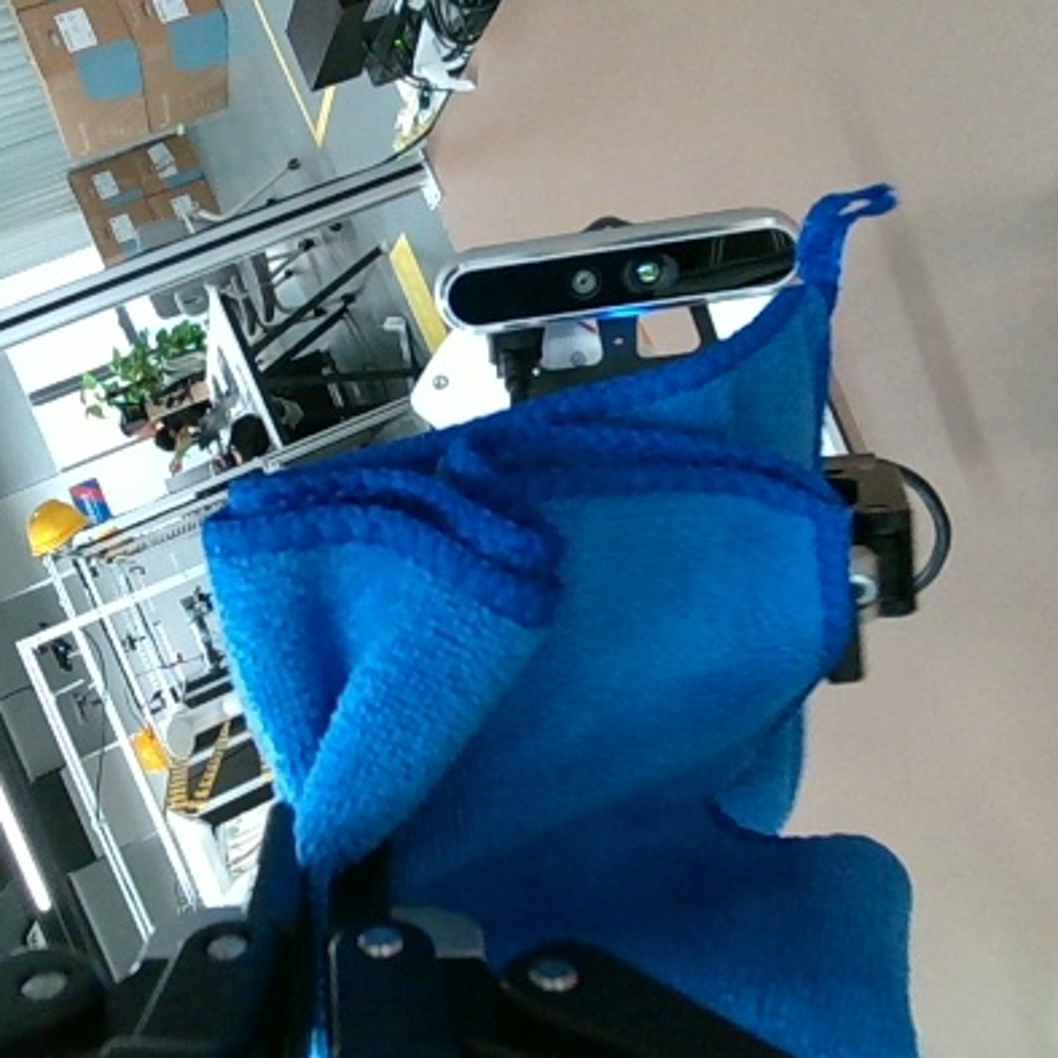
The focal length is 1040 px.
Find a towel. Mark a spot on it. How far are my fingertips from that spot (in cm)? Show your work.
Where the fingertips would meet: at (329, 860), depth ≈ 16.4 cm
Towel: at (533, 637), depth ≈ 13.6 cm
Forward = object depth - fingertip depth = 13.6 - 16.4 = -2.8 cm
Right of the fingertips ≈ 2.8 cm
Down from the fingertips ≈ -3.9 cm
Total distance = √(forward² + right² + down²) = √((-2.8)² + 2.8² + (-3.9)²) = 5.6 cm
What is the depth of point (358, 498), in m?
0.146
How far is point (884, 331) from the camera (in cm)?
68.7
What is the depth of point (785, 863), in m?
0.160
